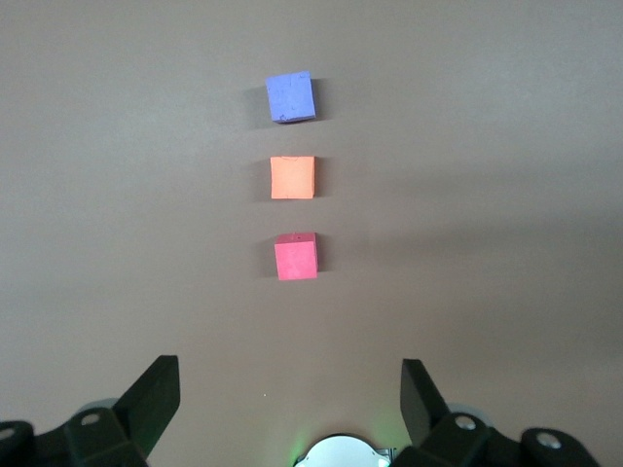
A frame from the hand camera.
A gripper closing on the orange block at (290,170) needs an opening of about 62 mm.
